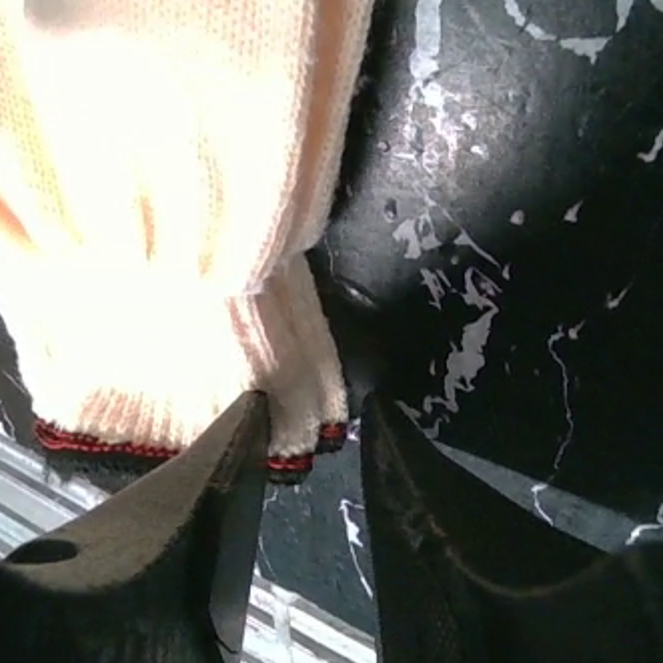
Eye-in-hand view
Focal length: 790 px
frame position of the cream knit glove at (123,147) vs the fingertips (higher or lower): higher
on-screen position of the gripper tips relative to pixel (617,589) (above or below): above
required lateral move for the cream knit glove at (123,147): left
